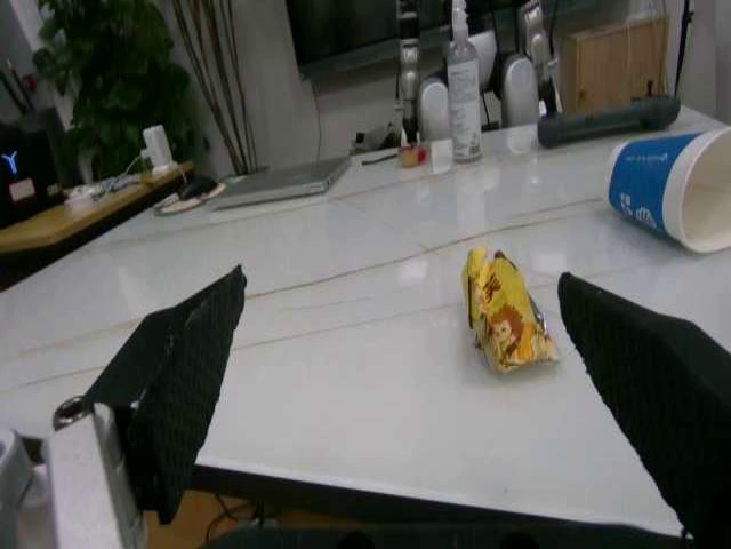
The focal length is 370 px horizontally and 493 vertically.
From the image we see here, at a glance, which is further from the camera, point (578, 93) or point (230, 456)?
point (578, 93)

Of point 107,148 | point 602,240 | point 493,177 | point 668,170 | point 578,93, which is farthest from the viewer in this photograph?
point 107,148

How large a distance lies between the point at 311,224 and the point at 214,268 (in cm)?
16.8

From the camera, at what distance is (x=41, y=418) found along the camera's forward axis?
384mm

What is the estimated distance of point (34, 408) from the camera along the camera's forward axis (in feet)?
1.310

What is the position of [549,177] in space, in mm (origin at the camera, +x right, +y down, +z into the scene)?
(291, -113, 569)

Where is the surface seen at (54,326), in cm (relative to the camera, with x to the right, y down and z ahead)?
(-47.1, 5.8, 56.0)

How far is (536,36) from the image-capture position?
3.198 ft

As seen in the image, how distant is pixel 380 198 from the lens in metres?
0.671

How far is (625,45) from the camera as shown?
1.811 meters

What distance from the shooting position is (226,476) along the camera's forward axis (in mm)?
284

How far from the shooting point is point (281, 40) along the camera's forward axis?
2593 millimetres

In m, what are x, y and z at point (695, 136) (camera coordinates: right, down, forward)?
(0.306, -0.095, 0.335)

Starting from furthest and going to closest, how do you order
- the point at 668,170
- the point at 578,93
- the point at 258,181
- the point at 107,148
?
1. the point at 107,148
2. the point at 578,93
3. the point at 258,181
4. the point at 668,170

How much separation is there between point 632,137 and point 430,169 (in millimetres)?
346

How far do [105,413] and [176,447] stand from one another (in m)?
0.017

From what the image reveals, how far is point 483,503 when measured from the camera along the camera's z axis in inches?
8.47

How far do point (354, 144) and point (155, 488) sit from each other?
245.9 cm

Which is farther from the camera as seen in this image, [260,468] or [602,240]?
[602,240]

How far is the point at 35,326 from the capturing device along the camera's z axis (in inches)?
22.70

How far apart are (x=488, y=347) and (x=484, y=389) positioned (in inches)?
0.96

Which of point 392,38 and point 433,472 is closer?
point 433,472

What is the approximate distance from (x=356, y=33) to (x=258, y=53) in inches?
31.66
